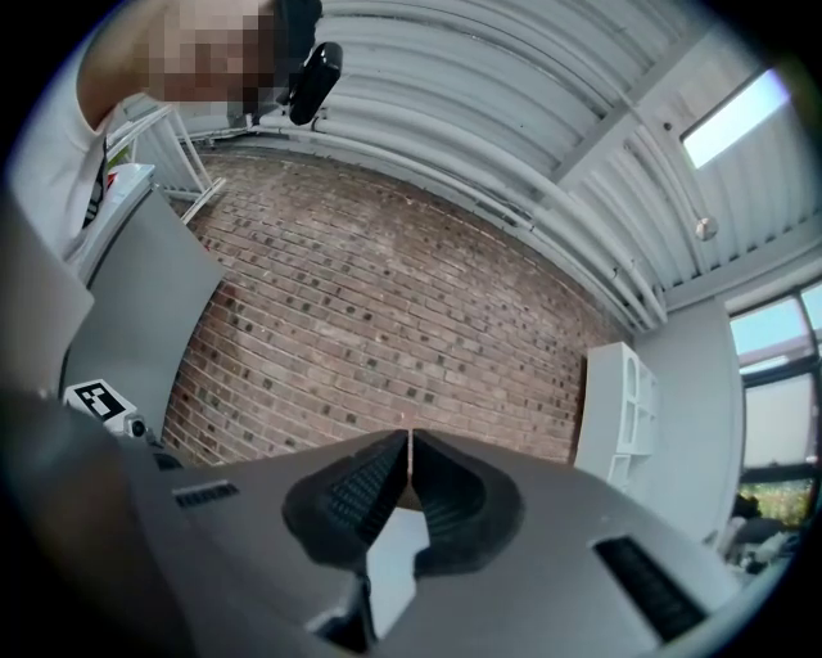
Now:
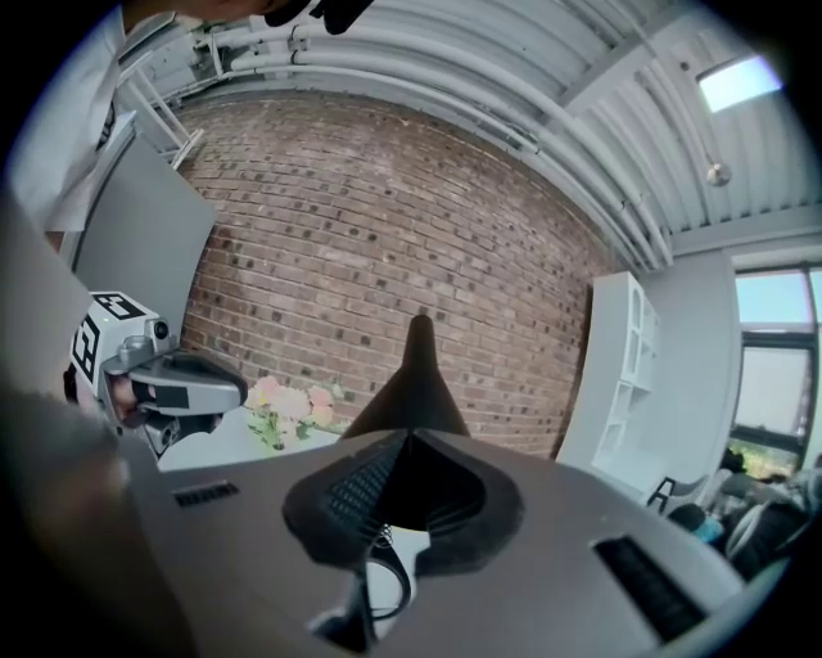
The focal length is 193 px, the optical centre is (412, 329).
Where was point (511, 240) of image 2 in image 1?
[504, 320]
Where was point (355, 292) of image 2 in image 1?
[345, 370]
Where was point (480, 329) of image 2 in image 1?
[470, 411]
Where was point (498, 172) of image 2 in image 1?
[494, 251]
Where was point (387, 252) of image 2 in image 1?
[380, 332]
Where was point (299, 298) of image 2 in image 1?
[291, 370]
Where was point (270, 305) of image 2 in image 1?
[262, 371]
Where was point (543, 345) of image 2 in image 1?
[536, 422]
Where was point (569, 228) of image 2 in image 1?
[562, 301]
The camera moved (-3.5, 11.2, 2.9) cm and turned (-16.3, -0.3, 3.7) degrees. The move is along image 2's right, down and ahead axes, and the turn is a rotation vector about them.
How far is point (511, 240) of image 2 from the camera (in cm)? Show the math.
Same point in image 1: (504, 320)
Lens distortion: too large to triangulate
Depth by eye ≈ 92.5 cm
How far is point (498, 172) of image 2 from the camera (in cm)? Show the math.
Same point in image 1: (494, 251)
Lens distortion: too large to triangulate
Depth by eye ≈ 92.3 cm
